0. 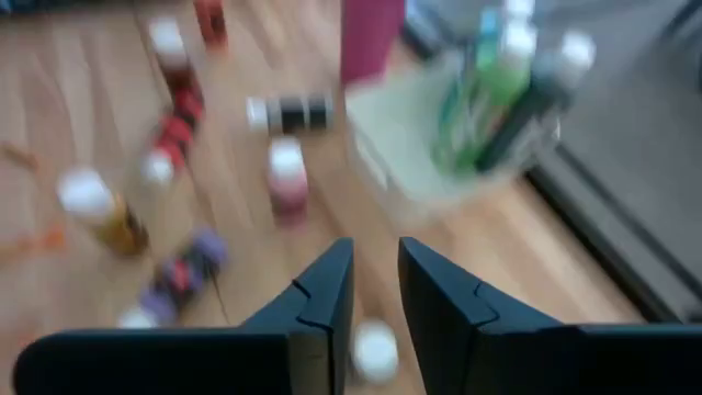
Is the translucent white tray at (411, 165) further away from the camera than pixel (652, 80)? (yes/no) no
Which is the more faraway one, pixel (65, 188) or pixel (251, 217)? pixel (251, 217)
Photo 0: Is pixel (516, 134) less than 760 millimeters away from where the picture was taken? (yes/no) yes
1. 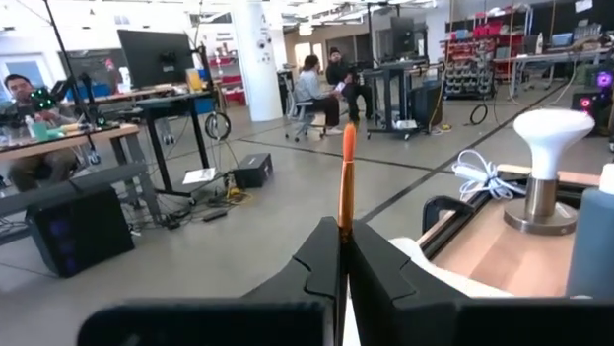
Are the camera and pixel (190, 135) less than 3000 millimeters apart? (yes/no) no
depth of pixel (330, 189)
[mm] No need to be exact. about 2870 millimeters
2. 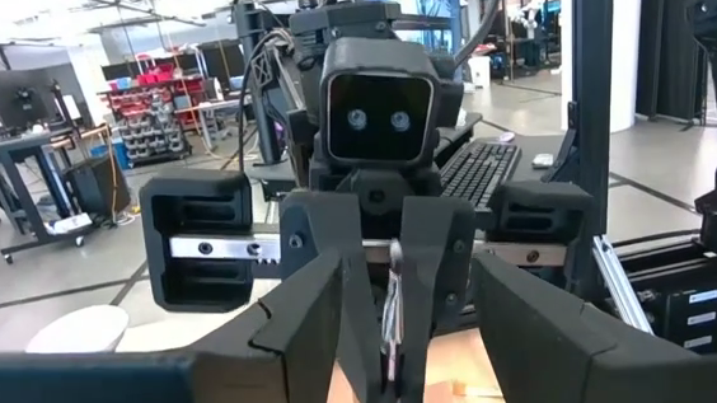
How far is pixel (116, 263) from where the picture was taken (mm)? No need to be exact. about 3025 millimeters
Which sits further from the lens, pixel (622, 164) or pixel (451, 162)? pixel (622, 164)
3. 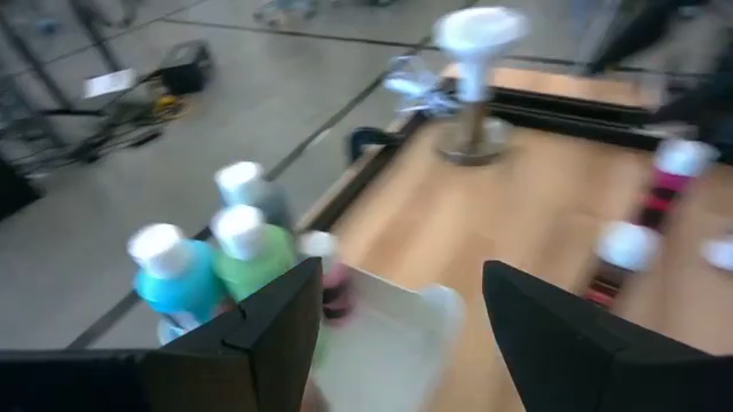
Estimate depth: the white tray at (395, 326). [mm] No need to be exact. about 338 millimeters
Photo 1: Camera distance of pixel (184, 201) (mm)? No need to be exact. about 2937 millimeters
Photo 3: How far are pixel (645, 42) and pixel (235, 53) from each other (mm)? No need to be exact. about 3503 millimeters
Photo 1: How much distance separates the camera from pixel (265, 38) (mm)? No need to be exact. about 5420 millimeters
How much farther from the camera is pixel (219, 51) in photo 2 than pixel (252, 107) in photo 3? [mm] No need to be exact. 2904 millimeters
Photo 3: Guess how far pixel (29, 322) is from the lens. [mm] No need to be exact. about 1455 millimeters
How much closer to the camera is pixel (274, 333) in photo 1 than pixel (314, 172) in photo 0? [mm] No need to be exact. 362 millimeters
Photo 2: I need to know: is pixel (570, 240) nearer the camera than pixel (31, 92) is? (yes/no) yes
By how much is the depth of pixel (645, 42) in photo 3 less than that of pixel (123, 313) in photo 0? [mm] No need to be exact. 59 millimeters
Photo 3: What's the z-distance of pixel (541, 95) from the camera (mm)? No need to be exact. about 571 millimeters
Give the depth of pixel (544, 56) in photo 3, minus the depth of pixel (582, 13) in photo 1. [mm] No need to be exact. -2445 millimeters
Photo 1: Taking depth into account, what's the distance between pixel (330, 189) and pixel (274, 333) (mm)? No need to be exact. about 2846 millimeters
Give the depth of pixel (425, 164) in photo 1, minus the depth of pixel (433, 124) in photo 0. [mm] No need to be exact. 2675 millimeters
